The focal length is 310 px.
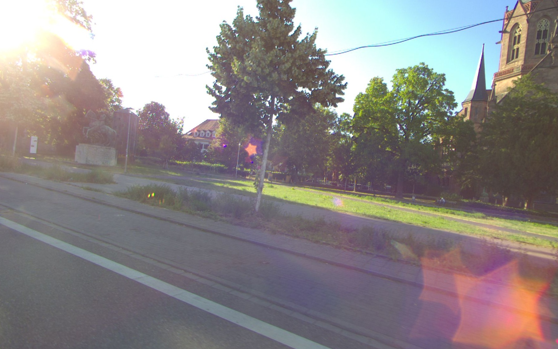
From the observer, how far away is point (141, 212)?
850 centimetres

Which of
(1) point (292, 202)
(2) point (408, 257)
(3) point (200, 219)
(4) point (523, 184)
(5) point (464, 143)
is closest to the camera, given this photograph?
(2) point (408, 257)

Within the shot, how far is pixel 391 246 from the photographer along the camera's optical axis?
7.59 m

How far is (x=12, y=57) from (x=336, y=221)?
33.5 meters

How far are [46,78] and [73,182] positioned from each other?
25532 millimetres

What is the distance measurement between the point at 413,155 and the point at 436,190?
36.9 metres

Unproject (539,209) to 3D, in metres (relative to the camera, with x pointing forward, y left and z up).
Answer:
(35.87, -30.37, -3.95)

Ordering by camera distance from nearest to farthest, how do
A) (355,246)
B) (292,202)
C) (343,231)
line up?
(355,246) < (343,231) < (292,202)

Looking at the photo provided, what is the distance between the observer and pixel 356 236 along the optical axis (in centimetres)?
821

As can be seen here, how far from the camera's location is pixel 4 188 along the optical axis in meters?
10.4

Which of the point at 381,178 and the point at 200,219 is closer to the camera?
the point at 200,219

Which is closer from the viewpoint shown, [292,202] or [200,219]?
[200,219]

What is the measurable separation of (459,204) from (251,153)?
30.0 metres

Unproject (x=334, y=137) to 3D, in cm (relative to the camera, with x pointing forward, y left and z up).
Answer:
(5760, -1028, 667)

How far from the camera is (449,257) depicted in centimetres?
646

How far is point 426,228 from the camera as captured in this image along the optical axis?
11089 millimetres

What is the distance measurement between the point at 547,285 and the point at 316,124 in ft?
139

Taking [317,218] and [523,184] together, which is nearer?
[317,218]

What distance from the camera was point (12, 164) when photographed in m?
16.6

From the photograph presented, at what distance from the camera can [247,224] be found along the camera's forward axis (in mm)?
8147

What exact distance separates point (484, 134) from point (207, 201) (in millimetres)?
35629

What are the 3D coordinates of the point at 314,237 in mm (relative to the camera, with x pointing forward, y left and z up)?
(7231, -834, -1435)

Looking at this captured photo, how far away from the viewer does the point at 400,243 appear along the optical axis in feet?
24.7
